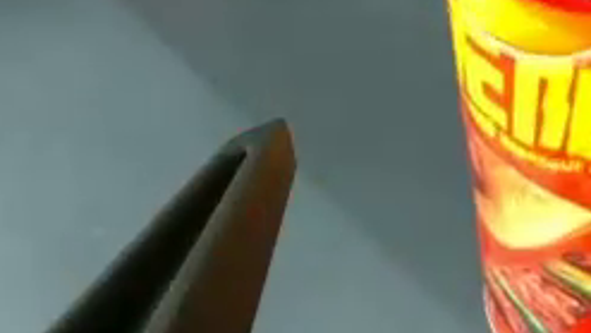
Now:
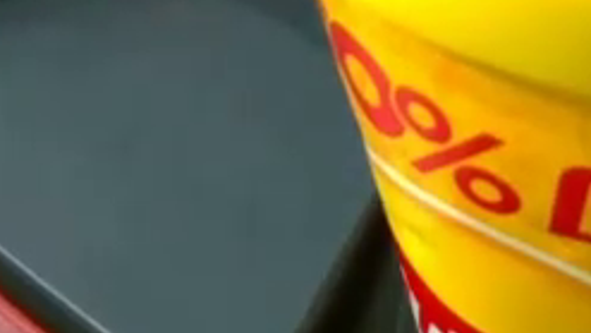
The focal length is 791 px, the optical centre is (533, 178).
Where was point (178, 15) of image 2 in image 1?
[74, 29]
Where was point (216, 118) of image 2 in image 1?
[66, 140]
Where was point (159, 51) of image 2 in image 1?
[42, 64]
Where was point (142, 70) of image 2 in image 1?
[19, 82]
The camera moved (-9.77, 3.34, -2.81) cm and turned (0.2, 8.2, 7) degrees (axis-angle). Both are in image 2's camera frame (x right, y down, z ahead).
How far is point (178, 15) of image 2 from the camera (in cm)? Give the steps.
Match in image 1: (74, 29)
Lens distortion: small
Without the rotation = (74, 29) rotated by (-0.2, -8.2, -7) degrees = (-109, 87)
Shift in x = -109 - 178 = -287 px
Pixels from centre = -109 - 533 = -642 px
Depth = (focal length × move right - pixels from centre × move ahead) / shift = (791 × (-9.77) - (-642) × (-2.81)) / (-287) = (-7728.07 - 1804.02) / (-287) = -9532.09 / (-287) = 33.2 cm
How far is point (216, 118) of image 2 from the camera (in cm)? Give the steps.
Match in image 1: (66, 140)
Lens distortion: small
Without the rotation = (66, 140) rotated by (-0.2, -8.2, -7) degrees = (-103, 210)
Shift in x = -103 - 216 = -319 px
Pixels from centre = -103 - 533 = -636 px
Depth = (focal length × move right - pixels from centre × move ahead) / shift = (791 × (-9.77) - (-636) × (-2.81)) / (-319) = (-7728.07 - 1787.16) / (-319) = -9515.23 / (-319) = 29.8 cm
